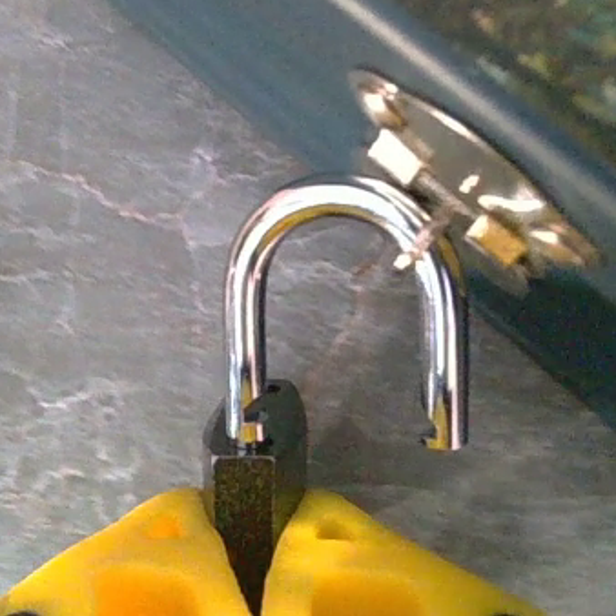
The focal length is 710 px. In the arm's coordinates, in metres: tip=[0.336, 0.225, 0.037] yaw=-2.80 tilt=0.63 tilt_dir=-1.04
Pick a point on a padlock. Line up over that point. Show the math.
Padlock: pixel (259, 447)
Spot straight below the gripper: (282, 509)
Error right in the picture ≈ 0.001 m
Error up in the picture ≈ 0.012 m
Picture right, in the arm's axes = (cos(yaw), sin(yaw)) = (cos(-2.80), sin(-2.80)) = (-0.942, -0.335)
Picture up, in the arm's axes = (-sin(yaw), cos(yaw)) = (0.335, -0.942)
Move = error right * picture right + error up * picture up = 0.001 * (-0.942, -0.335) + 0.012 * (0.335, -0.942) = (0.003, -0.012) m
Goal = tip + move = (0.336, 0.225) + (0.003, -0.012) = (0.339, 0.213) m
Length of the move = sqrt(0.003^2 + (-0.012)^2) = 0.012 m
Already lined up (within 0.02 m)? 0.012 < 0.02, so yes
